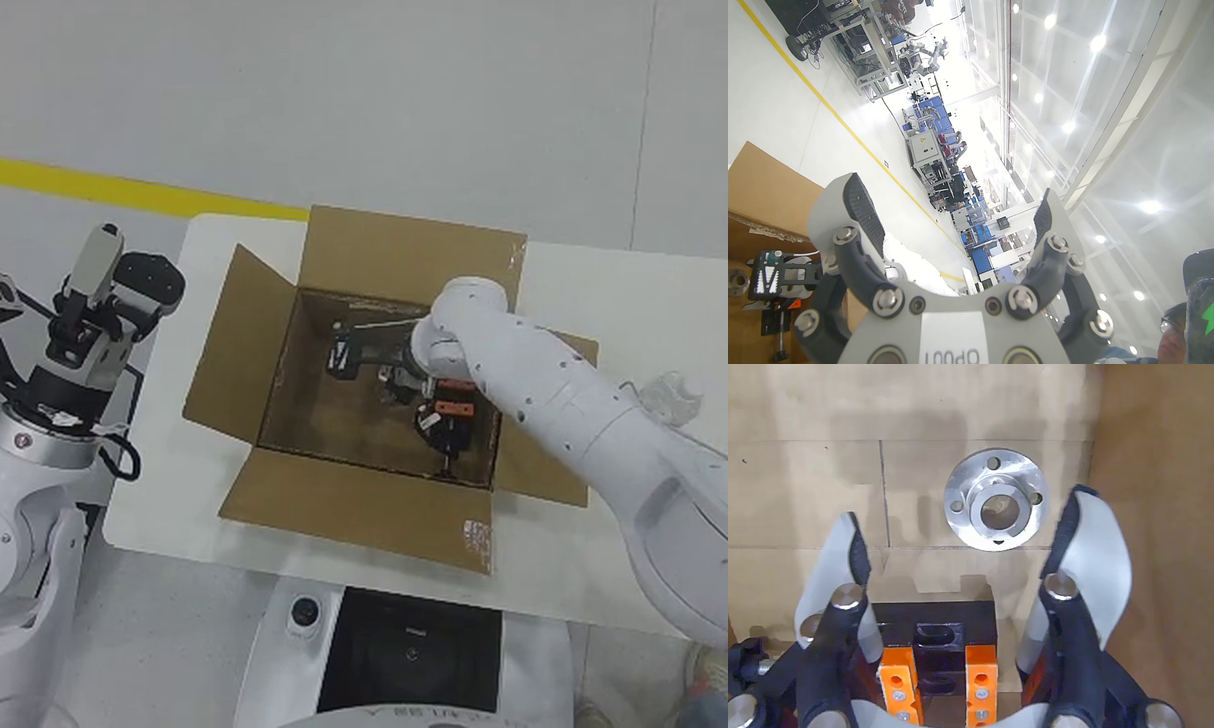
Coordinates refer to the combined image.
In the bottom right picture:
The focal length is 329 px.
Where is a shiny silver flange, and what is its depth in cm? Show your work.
Pixel: (996, 505)
Endpoints: (944, 500), (1048, 500)
Size in pixels = 1048 - 944 = 104 px
Real size ~ 5.7 cm
Depth = focal length * real size / size in pixels = 329 * 5.7 / 104 = 18.0 cm
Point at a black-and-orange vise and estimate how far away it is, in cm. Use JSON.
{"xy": [936, 632], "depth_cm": 19.1}
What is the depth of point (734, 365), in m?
0.158
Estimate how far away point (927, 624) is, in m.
0.190
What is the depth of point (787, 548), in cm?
19.5
